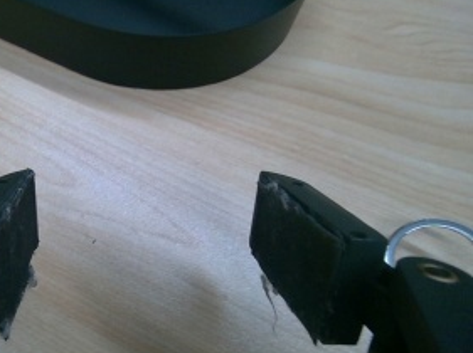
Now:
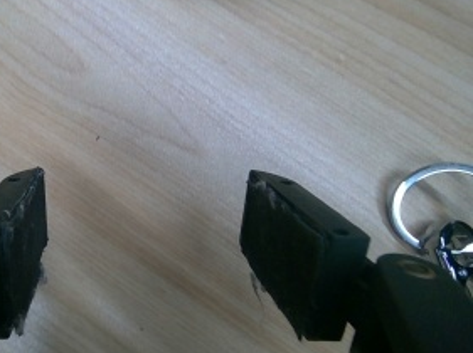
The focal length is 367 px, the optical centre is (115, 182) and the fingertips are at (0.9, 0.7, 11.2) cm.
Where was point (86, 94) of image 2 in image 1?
[79, 204]
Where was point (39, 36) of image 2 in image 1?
[33, 160]
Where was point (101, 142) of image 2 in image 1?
[98, 244]
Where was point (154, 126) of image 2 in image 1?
[144, 224]
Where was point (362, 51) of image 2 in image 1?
[311, 141]
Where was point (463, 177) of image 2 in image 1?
[442, 235]
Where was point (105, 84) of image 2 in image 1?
[95, 194]
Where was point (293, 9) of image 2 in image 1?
[245, 117]
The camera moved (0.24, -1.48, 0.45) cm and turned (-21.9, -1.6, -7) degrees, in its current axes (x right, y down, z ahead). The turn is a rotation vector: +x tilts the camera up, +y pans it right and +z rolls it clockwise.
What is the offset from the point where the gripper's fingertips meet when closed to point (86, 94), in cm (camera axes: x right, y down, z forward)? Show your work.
Same point in image 1: (79, 204)
Lens distortion: small
With the camera's turn undone = (79, 204) rotated by (21.9, 1.6, 7) degrees = (94, 56)
Shift in y = 56 - 94 = -38 px
Pixels from centre = 56 - 182 = -126 px
Depth = (focal length * move down - pixels from centre * move ahead) / shift = (367 * (-1.48) - (-126) * 0.45) / (-38) = (-543.16 - (-56.7)) / (-38) = -486.46 / (-38) = 12.8 cm
Right of the camera = (x - centre x) * depth / focal length = (86 - 115) * 12.8 / 367 = -1.0 cm
Down from the camera = (y - centre y) * depth / focal length = (94 - 182) * 12.8 / 367 = -3.1 cm
Offset = (right, down, depth) - fingertips = (-1.0, -3.1, 12.8) - (0.9, 0.7, 11.2) = (-1.9, -3.8, 1.6) cm
Between the fingers? no
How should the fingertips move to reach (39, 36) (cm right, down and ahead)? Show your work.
Same point in image 1: (33, 160)
Lens distortion: small
With the camera's turn undone = (33, 160) rotated by (21.9, 1.6, 7) degrees = (48, -2)
Shift in y = -2 - 36 = -38 px
Pixels from centre = -2 - 182 = -184 px
Depth = (focal length * move down - pixels from centre * move ahead) / shift = (367 * (-1.48) - (-184) * 0.45) / (-38) = (-543.16 - (-82.8)) / (-38) = -460.36 / (-38) = 12.1 cm
Right of the camera = (x - centre x) * depth / focal length = (39 - 115) * 12.1 / 367 = -2.5 cm
Down from the camera = (y - centre y) * depth / focal length = (36 - 182) * 12.1 / 367 = -4.8 cm
Offset = (right, down, depth) - fingertips = (-2.5, -4.8, 12.1) - (0.9, 0.7, 11.2) = (-3.4, -5.5, 0.9) cm
Between the fingers? no
